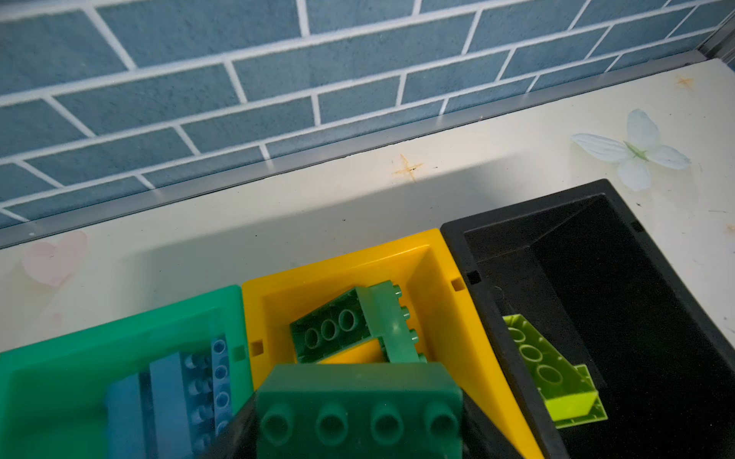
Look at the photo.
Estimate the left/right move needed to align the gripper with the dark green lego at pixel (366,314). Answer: Right by 0.7 centimeters
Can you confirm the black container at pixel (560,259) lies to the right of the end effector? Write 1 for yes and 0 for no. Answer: 1
